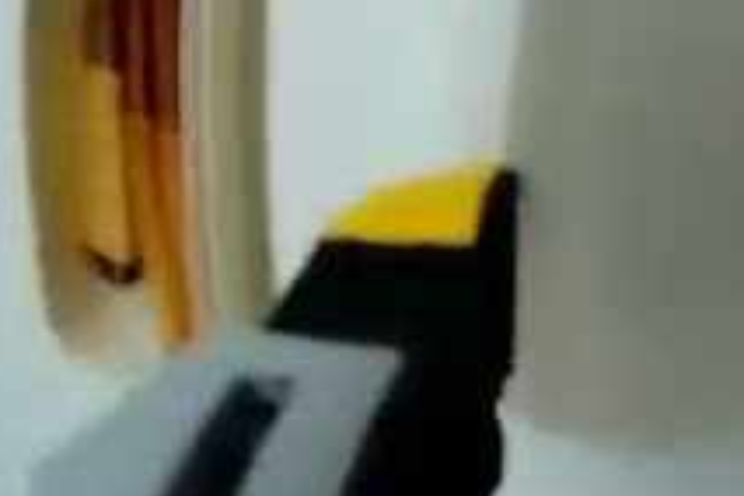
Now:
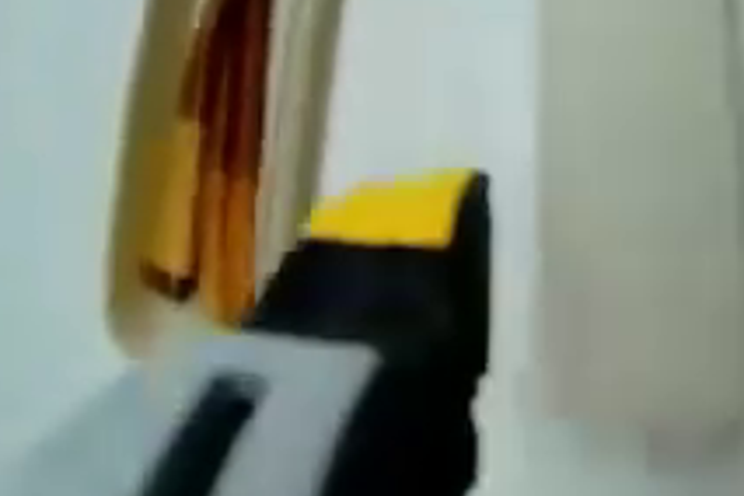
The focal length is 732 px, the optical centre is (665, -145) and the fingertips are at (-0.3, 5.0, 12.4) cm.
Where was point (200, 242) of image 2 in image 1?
[136, 216]
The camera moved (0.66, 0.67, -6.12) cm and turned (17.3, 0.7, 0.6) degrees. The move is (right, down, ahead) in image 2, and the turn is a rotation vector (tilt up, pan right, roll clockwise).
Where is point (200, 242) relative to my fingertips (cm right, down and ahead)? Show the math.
Same point in image 1: (136, 216)
Lens distortion: large, but it has little effect on this depth
Without the rotation = (136, 216) rotated by (-17.3, -0.7, -0.6) degrees = (-2, 565)
Parallax in y = 565 − 242 = 323 px
Pixels from centre = 565 − (-145) = 710 px
Depth = (focal length × move down − pixels from centre × move ahead) / parallax = (732 × 0.67 − 710 × (-6.12)) / 323 = (490.44 − (-4345.2)) / 323 = 4835.64 / 323 = 15.0 cm
Right of the camera ≈ -12.8 cm
Down from the camera ≈ 10.7 cm
Offset = (right, down, depth) − fingertips = (-12.8, 10.7, 15.0) − (-0.3, 5.0, 12.4) = (-12.5, 5.7, 2.6) cm
Between the fingers? no
